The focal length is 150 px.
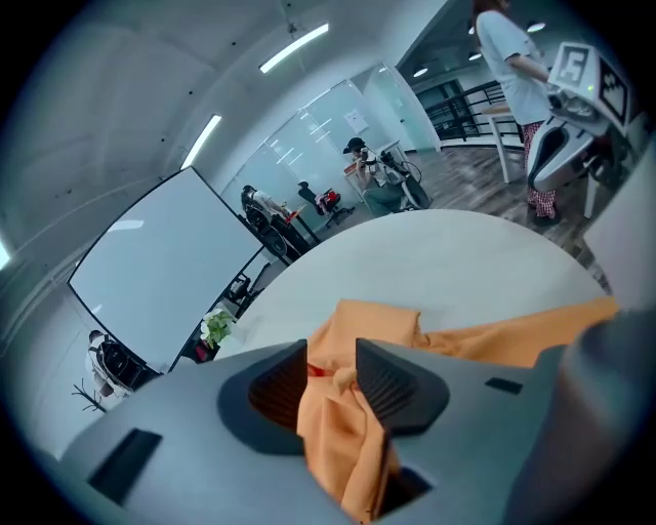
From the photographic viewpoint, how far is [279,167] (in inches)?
117.49

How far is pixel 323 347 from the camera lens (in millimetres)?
225

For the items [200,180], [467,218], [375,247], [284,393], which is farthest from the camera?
[200,180]

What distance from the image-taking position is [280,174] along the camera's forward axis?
306.7 cm

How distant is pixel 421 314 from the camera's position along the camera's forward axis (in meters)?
0.18

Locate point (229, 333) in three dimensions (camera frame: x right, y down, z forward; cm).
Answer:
(-29.9, 20.7, 39.8)

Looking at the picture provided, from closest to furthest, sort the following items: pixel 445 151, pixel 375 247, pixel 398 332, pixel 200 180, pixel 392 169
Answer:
pixel 398 332, pixel 375 247, pixel 200 180, pixel 392 169, pixel 445 151

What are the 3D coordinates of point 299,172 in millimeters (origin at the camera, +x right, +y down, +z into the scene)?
(-622, -2021, 3049)

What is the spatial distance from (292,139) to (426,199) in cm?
287.9

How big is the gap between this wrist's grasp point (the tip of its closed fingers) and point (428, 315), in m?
0.14

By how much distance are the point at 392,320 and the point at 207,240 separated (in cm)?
118.9

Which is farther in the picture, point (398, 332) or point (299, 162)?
point (299, 162)

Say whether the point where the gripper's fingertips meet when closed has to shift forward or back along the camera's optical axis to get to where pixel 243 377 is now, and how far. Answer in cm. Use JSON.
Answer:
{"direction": "back", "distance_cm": 5.3}

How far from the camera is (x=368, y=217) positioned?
2.41 m

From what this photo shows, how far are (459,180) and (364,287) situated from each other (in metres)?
2.25

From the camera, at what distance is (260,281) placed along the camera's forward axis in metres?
3.75

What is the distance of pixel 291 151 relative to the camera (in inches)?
110.41

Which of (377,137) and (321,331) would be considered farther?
(377,137)

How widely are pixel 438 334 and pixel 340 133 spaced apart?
3.69 meters

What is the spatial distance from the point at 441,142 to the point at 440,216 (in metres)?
4.29

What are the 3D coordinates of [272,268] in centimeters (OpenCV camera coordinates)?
(-149.5, 7.6, 397.4)

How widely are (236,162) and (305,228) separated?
238.2 cm

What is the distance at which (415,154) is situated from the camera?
3.40 m

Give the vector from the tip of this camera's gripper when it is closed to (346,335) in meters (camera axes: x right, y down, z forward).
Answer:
(0.018, 0.047, 0.098)

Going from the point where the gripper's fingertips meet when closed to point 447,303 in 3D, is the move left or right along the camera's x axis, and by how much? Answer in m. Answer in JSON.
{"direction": "right", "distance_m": 0.145}

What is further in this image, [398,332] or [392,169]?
[392,169]

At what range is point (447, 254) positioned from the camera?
214mm
